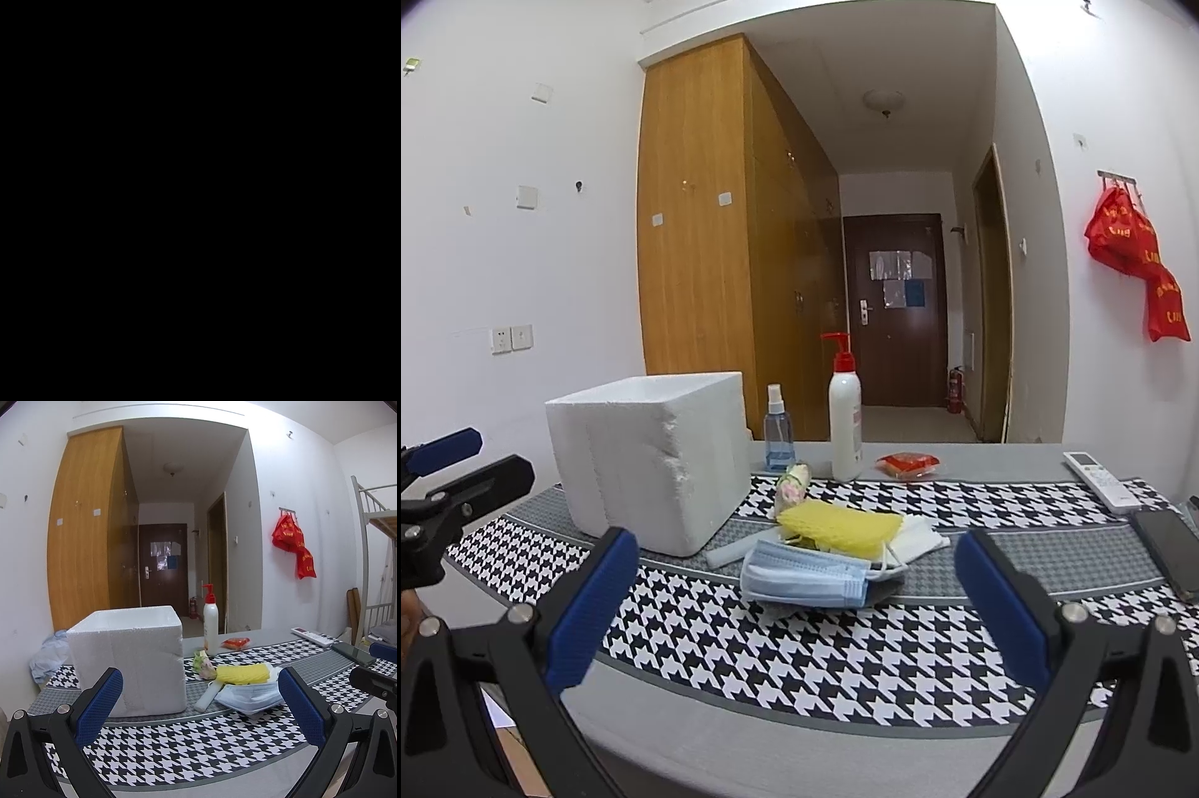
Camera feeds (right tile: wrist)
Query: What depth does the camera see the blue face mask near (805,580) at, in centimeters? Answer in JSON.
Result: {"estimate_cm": 24.4}
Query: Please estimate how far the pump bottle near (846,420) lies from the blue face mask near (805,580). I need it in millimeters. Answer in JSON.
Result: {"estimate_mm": 273}
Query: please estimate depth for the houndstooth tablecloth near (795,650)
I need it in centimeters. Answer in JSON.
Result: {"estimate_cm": 22.8}
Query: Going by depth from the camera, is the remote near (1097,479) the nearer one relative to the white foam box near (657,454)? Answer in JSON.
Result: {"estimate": false}
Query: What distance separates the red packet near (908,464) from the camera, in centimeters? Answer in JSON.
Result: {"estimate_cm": 50.0}
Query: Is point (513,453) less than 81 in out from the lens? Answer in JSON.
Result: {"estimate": true}
